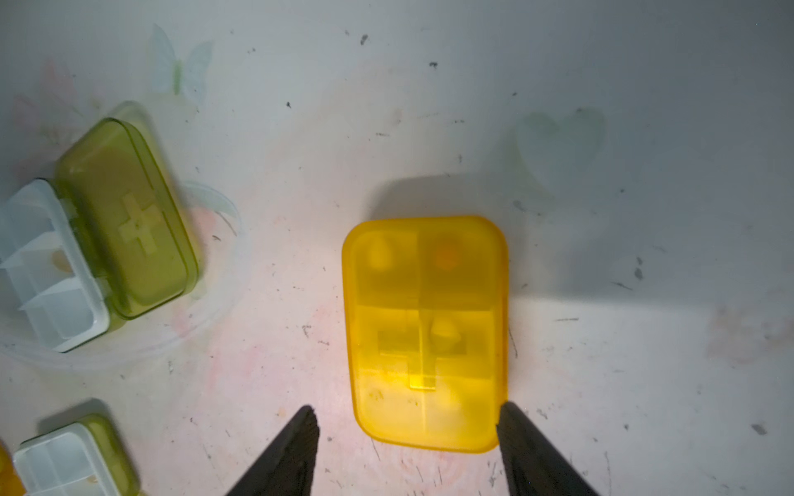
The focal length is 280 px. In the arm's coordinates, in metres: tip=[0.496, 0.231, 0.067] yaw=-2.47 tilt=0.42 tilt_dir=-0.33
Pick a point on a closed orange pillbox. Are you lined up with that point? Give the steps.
Closed orange pillbox: at (425, 335)
Going straight down, the gripper lands at: (414, 380)
Gap right in the image: about 0.005 m
Gap up in the image: about 0.019 m
Image right, in the arm's axes = (cos(yaw), sin(yaw)) = (cos(-2.47), sin(-2.47)) = (-0.783, -0.622)
Image up, in the arm's axes = (-sin(yaw), cos(yaw)) = (0.622, -0.783)
Move = gap right * image right + gap up * image up = 0.005 * (-0.783, -0.622) + 0.019 * (0.622, -0.783) = (0.008, -0.018) m
Target = tip + move = (0.496, 0.231) + (0.008, -0.018) = (0.504, 0.213) m
Distance to move = sqrt(0.008^2 + (-0.018)^2) = 0.01970 m
Lined up (within 0.02 m)? 0.01970 < 0.02, so yes
